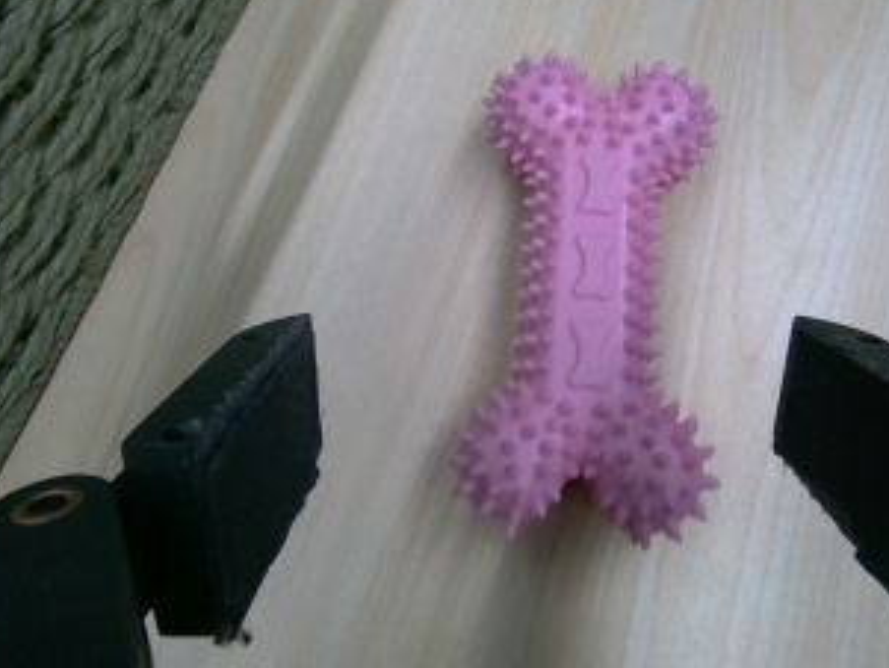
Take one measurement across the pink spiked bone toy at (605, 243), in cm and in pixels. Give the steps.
Actual span ≈ 9.4 cm
Edge pixels: (584, 477), (619, 89)
Span in pixels = √((619 − 584)² + (477 − 89)²) = 390 px
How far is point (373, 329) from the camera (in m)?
0.172
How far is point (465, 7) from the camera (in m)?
0.198
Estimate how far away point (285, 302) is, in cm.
17.4
